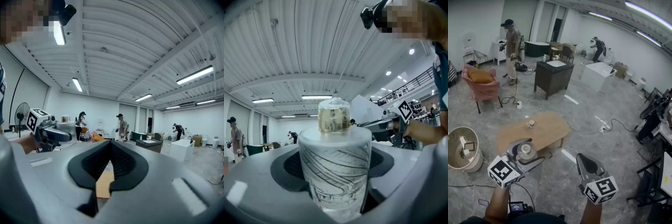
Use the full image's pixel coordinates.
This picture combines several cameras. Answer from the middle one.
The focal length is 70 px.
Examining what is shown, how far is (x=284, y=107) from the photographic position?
12.051 feet

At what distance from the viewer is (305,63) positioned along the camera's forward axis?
53.74 inches

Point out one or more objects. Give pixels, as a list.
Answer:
- container [335,173]
- lid knob [334,114]

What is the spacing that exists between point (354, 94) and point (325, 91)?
1.35 metres

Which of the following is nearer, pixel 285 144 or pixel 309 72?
pixel 309 72

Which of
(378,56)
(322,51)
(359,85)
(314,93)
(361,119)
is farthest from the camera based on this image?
(361,119)

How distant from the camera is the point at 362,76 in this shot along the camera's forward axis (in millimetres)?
2144

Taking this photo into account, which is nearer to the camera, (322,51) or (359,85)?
(322,51)

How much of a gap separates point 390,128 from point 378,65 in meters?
2.24

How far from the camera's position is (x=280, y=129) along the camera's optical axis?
468.3cm

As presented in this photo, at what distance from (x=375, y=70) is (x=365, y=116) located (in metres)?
3.56

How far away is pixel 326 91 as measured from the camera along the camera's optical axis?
282.3 centimetres

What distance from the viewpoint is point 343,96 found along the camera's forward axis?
3.55 metres

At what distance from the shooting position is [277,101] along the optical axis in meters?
2.86

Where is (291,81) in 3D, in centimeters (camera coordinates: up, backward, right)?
(101.0, -186.9, -151.3)

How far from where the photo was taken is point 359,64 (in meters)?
1.63

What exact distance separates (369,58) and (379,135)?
6.979 ft

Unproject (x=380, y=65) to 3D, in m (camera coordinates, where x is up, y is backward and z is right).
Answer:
(1.347, -1.454, 1.297)
